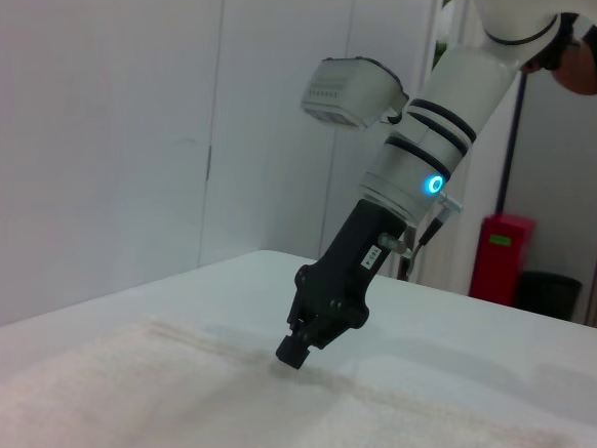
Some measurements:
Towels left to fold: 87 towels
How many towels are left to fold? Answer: There are 87 towels left to fold.
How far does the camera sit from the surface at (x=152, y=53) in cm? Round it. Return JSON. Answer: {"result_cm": 65}
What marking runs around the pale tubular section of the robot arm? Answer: Dark bands
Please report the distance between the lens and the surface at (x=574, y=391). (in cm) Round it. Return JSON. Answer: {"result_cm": 56}
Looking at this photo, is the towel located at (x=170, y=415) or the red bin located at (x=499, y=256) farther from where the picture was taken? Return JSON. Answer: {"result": "red bin"}
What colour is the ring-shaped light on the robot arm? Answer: It is glowing blue.
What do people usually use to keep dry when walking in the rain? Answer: People usually use an umbrella.
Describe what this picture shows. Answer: A white robot arm with a black end piece reaches down to a pale cloth on a white table, with a red box-like object in the background.
